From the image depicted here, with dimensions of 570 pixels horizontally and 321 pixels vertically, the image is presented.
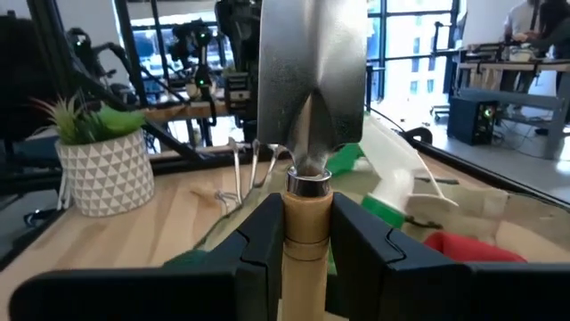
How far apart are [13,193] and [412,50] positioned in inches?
211.92

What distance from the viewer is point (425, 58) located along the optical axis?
4762 mm

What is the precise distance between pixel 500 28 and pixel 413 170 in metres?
4.380

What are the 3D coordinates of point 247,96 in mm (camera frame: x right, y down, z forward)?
(-51, -86, 407)

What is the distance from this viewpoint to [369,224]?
0.077 meters

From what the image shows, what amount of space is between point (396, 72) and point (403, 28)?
2.281 feet

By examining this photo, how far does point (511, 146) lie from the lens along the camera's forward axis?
2.998 meters

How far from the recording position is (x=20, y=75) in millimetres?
1682

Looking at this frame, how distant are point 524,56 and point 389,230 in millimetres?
3858

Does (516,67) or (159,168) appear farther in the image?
(516,67)

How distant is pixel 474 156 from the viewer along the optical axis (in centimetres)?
284.5

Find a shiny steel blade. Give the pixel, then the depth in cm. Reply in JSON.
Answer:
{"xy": [311, 98], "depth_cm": 8.7}

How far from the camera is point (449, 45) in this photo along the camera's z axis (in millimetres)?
4402

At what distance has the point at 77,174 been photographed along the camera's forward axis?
17.71 inches

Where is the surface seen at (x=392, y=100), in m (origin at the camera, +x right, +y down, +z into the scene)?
(1.866, -0.989, 4.947)

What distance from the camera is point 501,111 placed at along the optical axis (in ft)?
10.151

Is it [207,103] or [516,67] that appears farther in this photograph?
[516,67]

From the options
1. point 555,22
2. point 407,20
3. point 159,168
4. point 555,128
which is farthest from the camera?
point 407,20
